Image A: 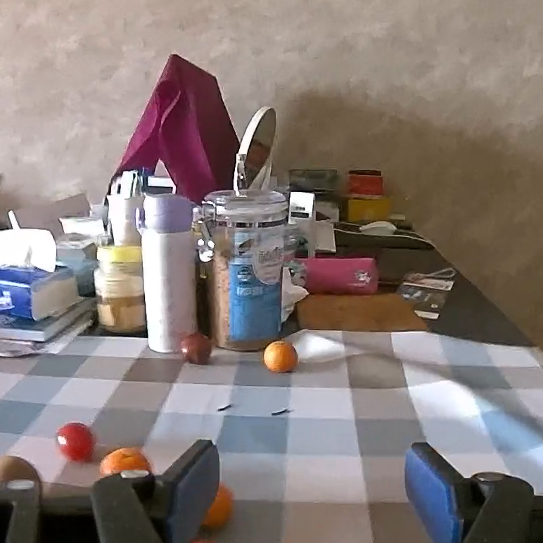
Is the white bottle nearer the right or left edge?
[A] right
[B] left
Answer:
B
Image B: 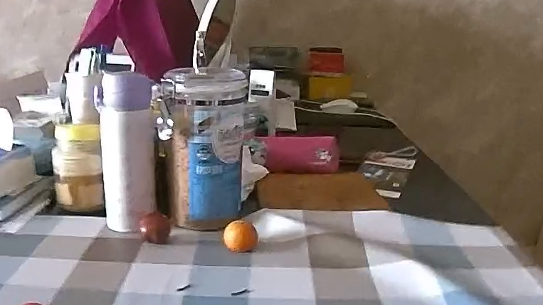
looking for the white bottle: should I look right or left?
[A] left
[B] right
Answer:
A
